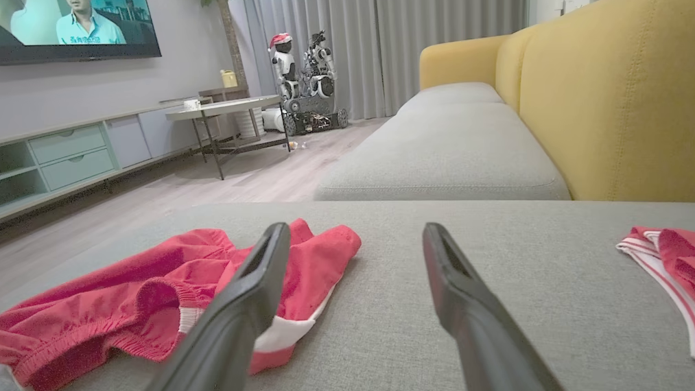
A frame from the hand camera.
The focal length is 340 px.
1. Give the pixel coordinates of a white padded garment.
no white padded garment visible
2. Can you see the garment?
yes
